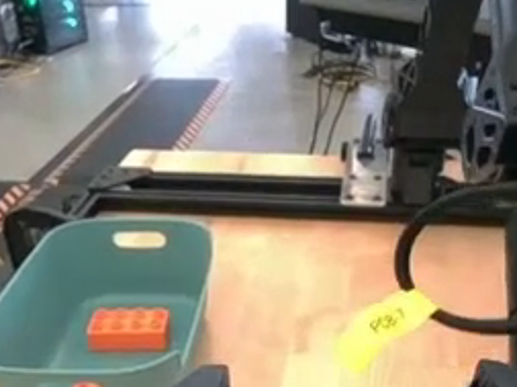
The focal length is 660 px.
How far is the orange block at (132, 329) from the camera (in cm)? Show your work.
Physical span ≈ 6.7 cm
Edges: (88, 329), (168, 329)
Span in the image = 168 - 88 = 80 px
Distance = focal length · physical span / span in the image = 660 · 6.7 / 80 = 55.3 cm
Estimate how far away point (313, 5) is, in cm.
114.7
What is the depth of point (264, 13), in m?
5.34
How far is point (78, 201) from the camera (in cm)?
75.9
